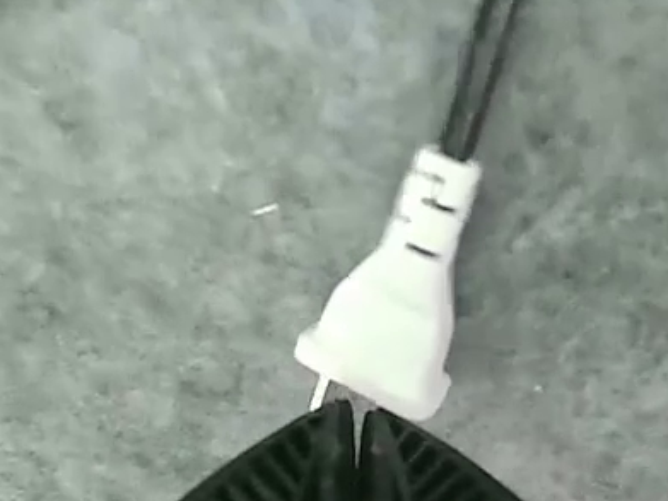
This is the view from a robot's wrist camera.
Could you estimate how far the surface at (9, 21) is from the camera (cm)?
Roughly 11.3 cm from the viewpoint.
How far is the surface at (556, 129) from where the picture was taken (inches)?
The camera is 4.2 in from the surface at (556, 129).
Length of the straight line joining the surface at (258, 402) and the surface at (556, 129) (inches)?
About 2.8 in.
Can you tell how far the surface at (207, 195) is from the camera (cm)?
Looks like 12.1 cm.
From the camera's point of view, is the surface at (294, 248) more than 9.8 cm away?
Yes.
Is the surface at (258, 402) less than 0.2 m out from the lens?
Yes.
